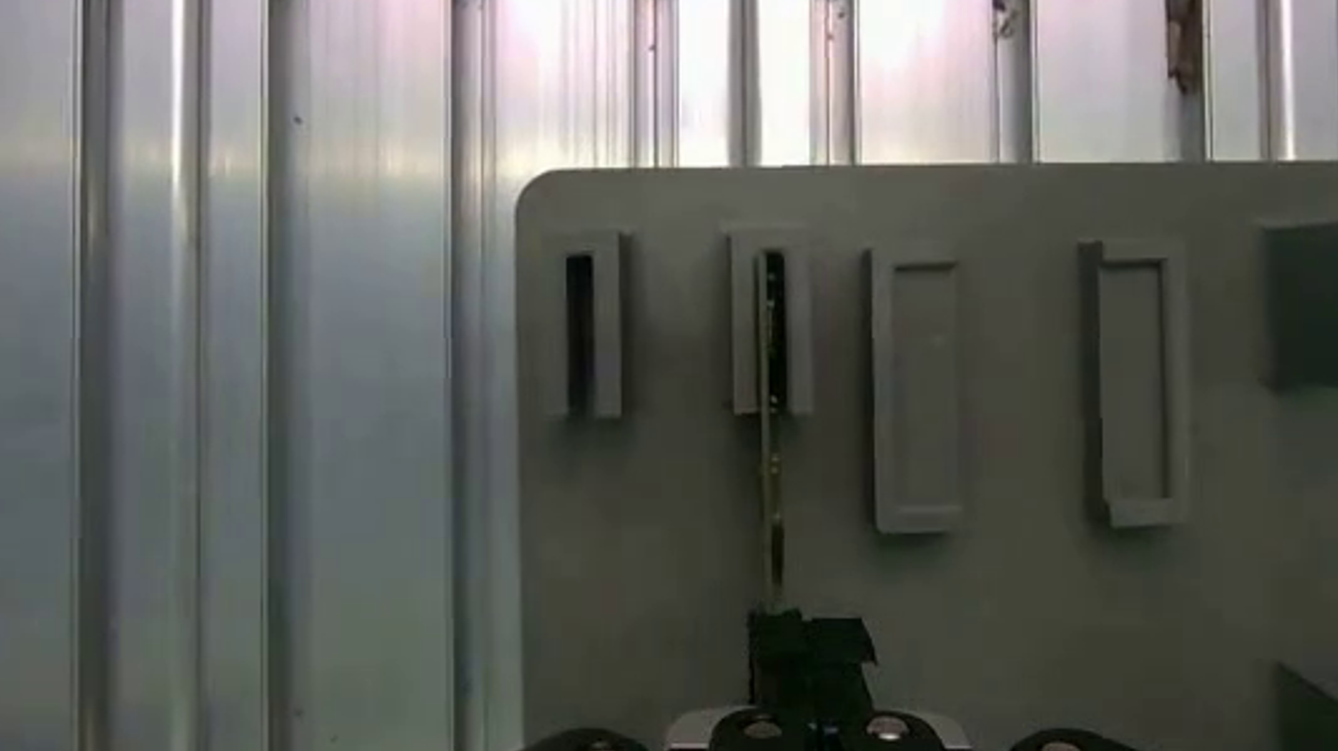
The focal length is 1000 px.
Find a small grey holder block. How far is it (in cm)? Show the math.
Location: (1133, 281)
Endpoints: (1134, 240), (1140, 526)
Apparent span = sqrt((1140 - 1134)^2 + (526 - 240)^2) = 286 px
Physical span: about 5.8 cm
Distance from the camera = focal length * physical span / apparent span = 1000 * 5.8 / 286 = 20.3 cm
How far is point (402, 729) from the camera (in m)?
0.212
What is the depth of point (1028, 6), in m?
0.222
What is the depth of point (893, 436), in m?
0.200
